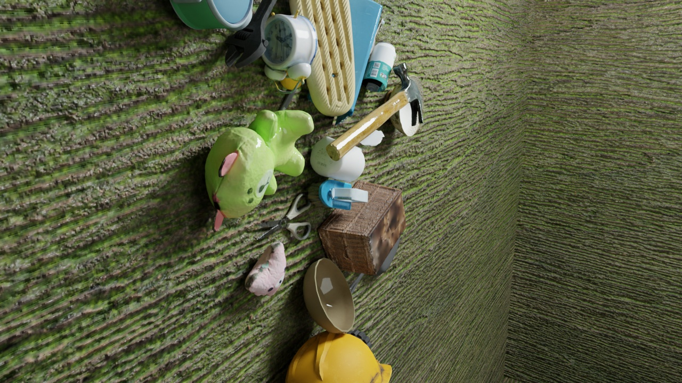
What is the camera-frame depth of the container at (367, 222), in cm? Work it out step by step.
Edges: (387, 186), (340, 268)
Real size parallel to the image plane ≈ 20.5 cm
Size in pixels = sqrt((387 - 340)^2 + (268 - 186)^2) = 95 px
Focal length ≈ 490 px
Distance from the camera = focal length * real size / size in pixels = 490 * 20.5 / 95 = 105.7 cm
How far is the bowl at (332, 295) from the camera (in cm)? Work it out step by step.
Edges: (316, 260), (341, 333)
Real size parallel to the image plane ≈ 15.3 cm
Size in pixels = sqrt((341 - 316)^2 + (333 - 260)^2) = 77 px
Distance from the camera = focal length * real size / size in pixels = 490 * 15.3 / 77 = 97.4 cm
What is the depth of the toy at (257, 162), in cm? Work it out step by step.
Edges: (207, 193), (312, 117)
Real size parallel to the image plane ≈ 19.3 cm
Size in pixels = sqrt((312 - 207)^2 + (193 - 117)^2) = 130 px
Distance from the camera = focal length * real size / size in pixels = 490 * 19.3 / 130 = 72.7 cm
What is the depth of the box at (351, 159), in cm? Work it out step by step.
Edges: (311, 149), (381, 141)
Real size parallel to the image plane ≈ 13.9 cm
Size in pixels = sqrt((381 - 311)^2 + (149 - 141)^2) = 70 px
Distance from the camera = focal length * real size / size in pixels = 490 * 13.9 / 70 = 97.3 cm
